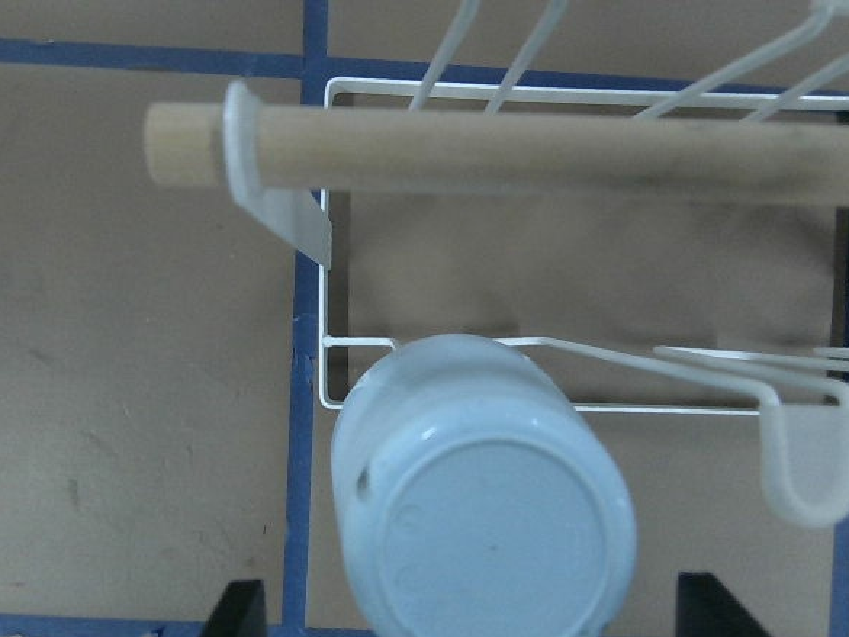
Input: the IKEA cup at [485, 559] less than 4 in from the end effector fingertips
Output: yes
